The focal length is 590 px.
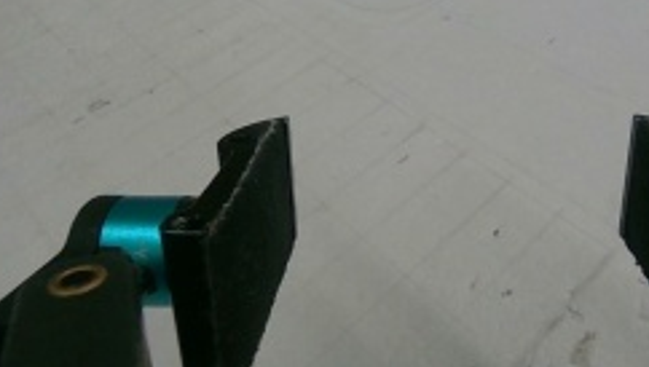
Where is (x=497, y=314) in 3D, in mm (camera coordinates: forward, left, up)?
(160, -48, -36)

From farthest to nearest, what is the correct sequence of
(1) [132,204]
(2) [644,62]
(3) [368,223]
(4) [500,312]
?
1. (2) [644,62]
2. (3) [368,223]
3. (4) [500,312]
4. (1) [132,204]

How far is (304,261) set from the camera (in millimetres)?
182

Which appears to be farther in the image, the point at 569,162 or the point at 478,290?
the point at 569,162

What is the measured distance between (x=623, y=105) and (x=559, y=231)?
0.063m

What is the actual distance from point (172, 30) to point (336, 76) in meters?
0.087

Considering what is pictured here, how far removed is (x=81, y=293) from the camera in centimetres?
6.6

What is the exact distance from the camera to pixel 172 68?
10.01 inches

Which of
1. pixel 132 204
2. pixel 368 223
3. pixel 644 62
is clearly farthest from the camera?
pixel 644 62

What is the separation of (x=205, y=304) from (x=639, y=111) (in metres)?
0.183

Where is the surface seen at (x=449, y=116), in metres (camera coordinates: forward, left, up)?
(0.210, -0.046, 0.025)

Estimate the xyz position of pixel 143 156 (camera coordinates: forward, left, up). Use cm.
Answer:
(22.2, 6.5, 1.0)

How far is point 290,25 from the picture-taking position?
0.860 ft

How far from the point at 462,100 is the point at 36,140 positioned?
0.537ft

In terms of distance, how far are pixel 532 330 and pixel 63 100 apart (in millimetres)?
203

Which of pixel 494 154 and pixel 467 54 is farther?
pixel 467 54

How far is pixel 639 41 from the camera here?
0.721ft

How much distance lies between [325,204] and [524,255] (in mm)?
65

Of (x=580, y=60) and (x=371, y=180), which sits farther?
(x=580, y=60)

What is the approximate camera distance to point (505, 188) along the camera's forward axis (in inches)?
7.31

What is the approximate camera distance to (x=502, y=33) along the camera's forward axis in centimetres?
23.6

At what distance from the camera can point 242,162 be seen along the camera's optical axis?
0.086 m

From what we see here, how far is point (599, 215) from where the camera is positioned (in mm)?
173
